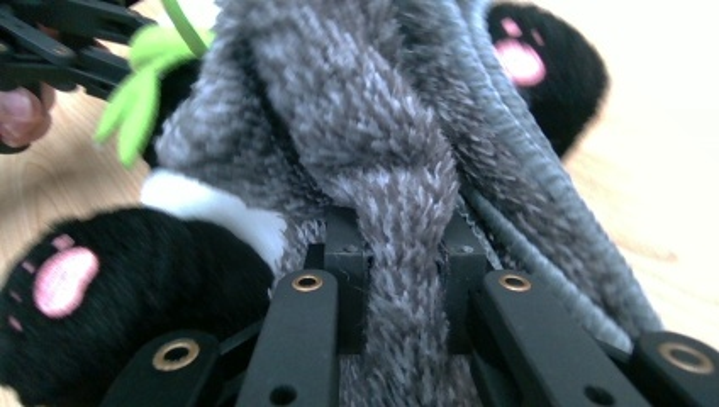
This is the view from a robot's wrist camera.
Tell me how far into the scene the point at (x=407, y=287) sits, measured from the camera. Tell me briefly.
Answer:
7.5 cm from the camera.
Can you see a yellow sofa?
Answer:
No.
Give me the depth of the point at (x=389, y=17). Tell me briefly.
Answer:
That's 8.1 cm.
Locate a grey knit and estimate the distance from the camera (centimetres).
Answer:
(x=399, y=170), 8.1 cm
